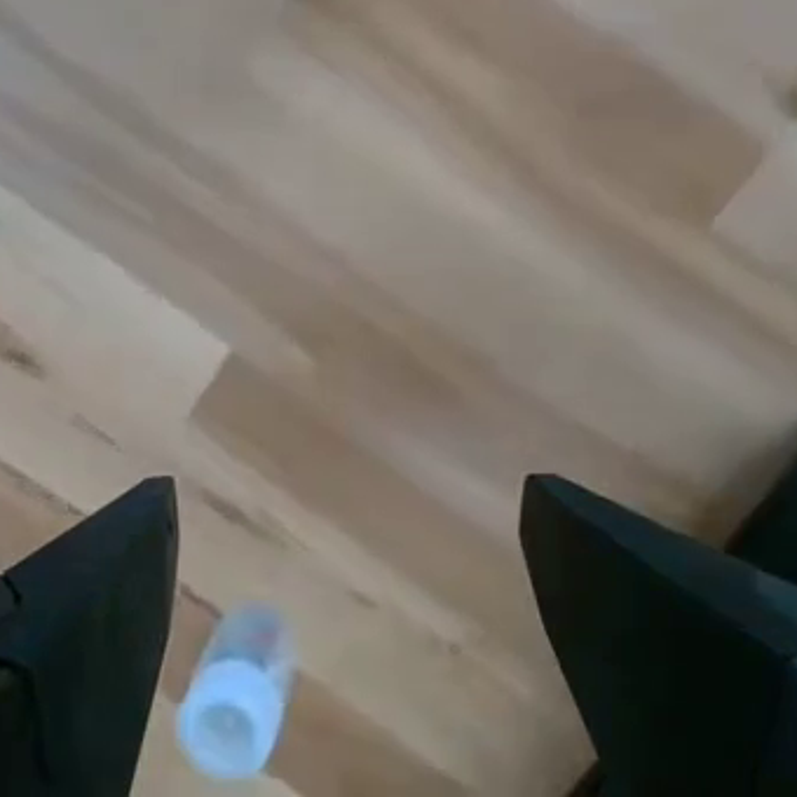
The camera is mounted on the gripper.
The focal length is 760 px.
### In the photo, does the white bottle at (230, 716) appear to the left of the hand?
Yes.

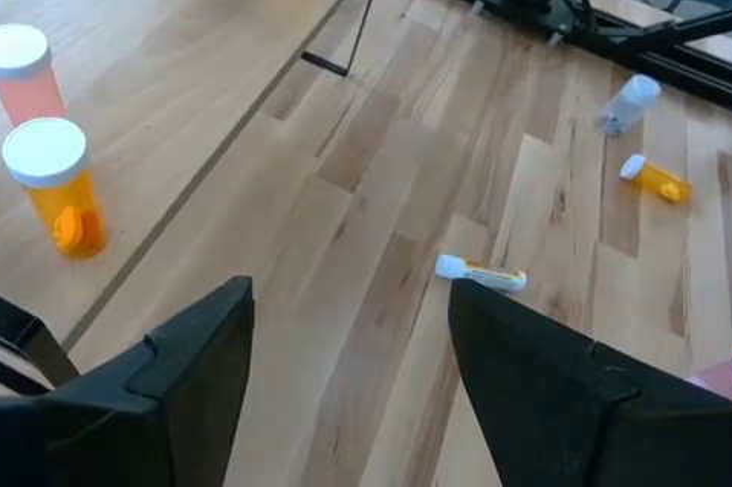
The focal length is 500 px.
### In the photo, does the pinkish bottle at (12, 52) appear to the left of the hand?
Yes.

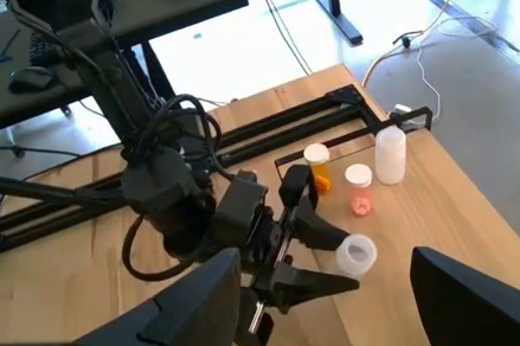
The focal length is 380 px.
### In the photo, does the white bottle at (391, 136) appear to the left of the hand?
No.

